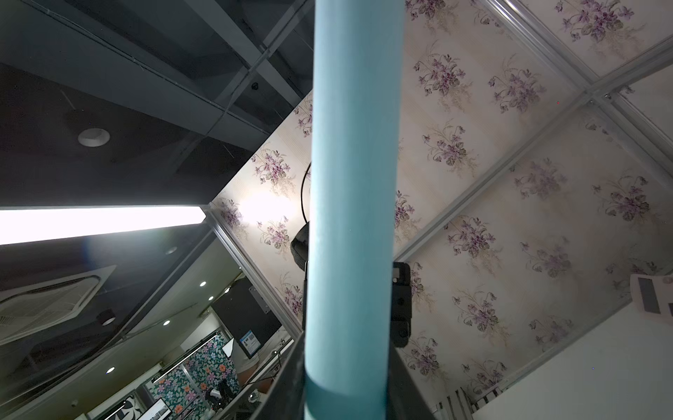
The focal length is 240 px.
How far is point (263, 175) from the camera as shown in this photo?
802mm

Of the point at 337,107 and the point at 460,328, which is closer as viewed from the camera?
the point at 337,107

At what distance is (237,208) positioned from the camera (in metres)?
0.825

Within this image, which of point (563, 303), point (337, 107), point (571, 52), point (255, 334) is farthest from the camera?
point (255, 334)

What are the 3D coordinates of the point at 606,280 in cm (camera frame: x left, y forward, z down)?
(-69.6, 61.1, 17.5)

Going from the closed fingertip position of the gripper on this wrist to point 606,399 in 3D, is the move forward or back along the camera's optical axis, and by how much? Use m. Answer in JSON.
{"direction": "forward", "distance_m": 0.334}

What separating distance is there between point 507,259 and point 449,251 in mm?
150

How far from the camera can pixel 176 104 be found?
211.7 cm

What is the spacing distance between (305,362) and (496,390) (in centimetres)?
82.2

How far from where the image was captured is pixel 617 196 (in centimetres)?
60.5

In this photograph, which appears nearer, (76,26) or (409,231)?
(409,231)

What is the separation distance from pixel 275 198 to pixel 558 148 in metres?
0.829

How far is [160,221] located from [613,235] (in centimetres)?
117.8

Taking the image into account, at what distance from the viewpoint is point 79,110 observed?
1445 millimetres

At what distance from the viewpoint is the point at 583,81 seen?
588 mm

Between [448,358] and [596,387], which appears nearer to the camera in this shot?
[596,387]

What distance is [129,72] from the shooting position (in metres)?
1.689

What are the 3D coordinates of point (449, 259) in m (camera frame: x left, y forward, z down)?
(-0.325, 0.696, 0.141)

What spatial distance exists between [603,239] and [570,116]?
1.033 feet

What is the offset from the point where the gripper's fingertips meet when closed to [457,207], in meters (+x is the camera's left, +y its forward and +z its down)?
(-0.335, 0.572, -0.053)

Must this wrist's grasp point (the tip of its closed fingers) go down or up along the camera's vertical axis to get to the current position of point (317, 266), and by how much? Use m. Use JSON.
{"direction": "up", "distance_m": 0.035}

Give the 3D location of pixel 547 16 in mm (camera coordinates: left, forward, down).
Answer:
(-514, 581, -442)

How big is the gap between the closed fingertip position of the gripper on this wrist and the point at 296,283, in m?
0.727

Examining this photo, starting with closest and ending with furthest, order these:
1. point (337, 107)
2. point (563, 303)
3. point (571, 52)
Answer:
point (337, 107) → point (571, 52) → point (563, 303)

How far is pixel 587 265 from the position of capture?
0.622m

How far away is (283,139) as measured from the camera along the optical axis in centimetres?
78.3

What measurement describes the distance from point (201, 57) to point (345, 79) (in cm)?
311.0
